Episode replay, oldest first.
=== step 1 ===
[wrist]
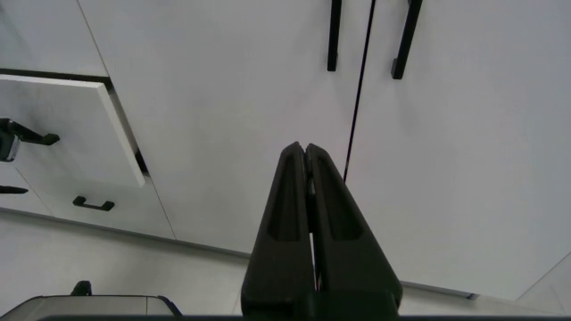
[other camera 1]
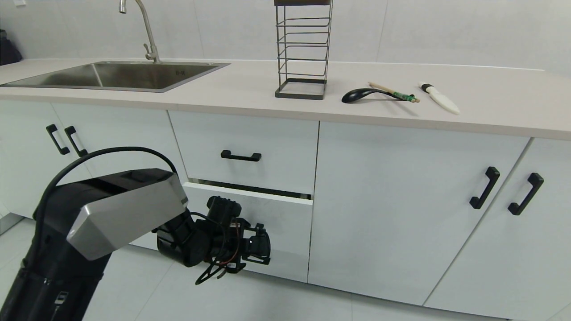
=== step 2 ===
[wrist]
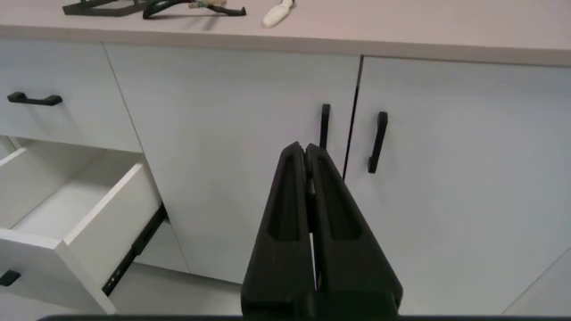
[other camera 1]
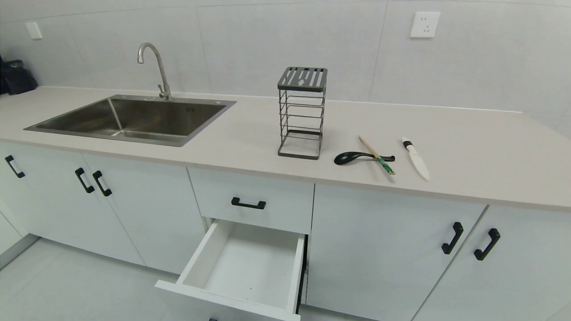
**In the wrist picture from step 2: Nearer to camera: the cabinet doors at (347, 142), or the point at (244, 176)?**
cabinet doors at (347, 142)

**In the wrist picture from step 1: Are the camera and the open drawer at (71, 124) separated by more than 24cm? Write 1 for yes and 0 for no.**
1

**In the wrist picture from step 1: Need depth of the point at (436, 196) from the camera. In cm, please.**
50.4

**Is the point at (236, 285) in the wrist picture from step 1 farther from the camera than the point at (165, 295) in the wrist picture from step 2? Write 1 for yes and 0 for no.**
0

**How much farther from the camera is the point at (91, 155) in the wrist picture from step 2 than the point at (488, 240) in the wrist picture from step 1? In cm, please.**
28.1

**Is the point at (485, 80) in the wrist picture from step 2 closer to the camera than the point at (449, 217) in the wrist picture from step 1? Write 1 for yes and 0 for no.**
1

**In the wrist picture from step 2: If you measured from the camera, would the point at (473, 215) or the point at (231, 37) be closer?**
point at (231, 37)

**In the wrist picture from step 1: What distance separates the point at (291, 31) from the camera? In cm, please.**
37.5

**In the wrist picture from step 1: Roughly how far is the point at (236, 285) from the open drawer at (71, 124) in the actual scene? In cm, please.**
51.7

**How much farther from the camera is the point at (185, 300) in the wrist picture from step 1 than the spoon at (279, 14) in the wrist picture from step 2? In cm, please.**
29.8

